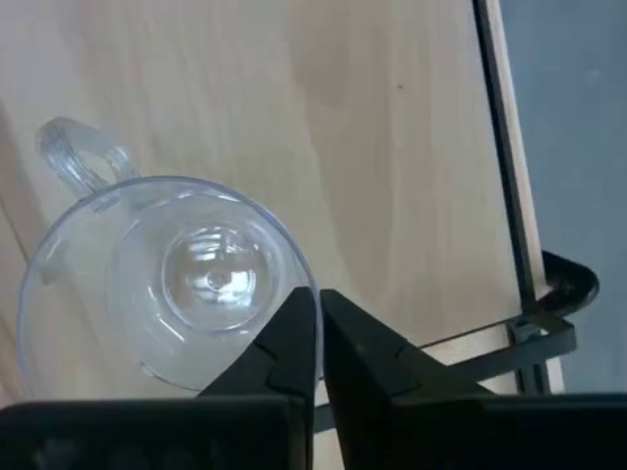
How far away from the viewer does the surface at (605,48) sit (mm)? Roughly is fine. 1172
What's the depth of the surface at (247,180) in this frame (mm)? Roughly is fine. 179
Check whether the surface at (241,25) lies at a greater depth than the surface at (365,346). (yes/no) yes
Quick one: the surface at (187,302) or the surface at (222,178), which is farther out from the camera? surface at (222,178)
